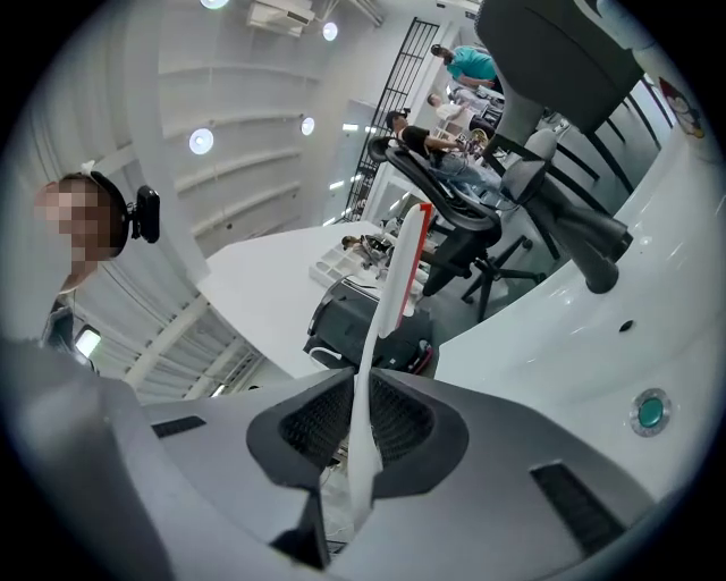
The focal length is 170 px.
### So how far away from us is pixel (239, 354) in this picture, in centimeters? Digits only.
337.6

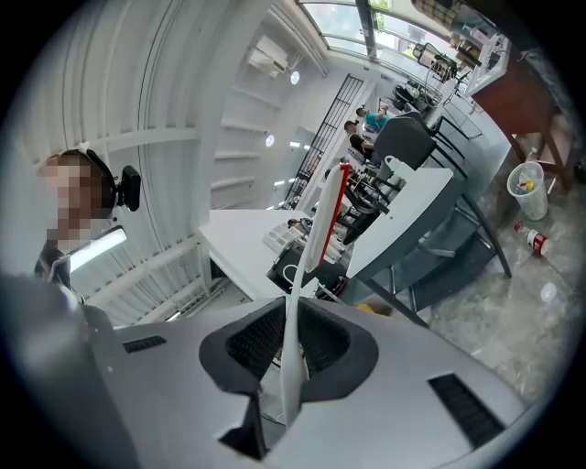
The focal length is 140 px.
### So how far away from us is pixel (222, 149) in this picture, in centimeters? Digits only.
492.3

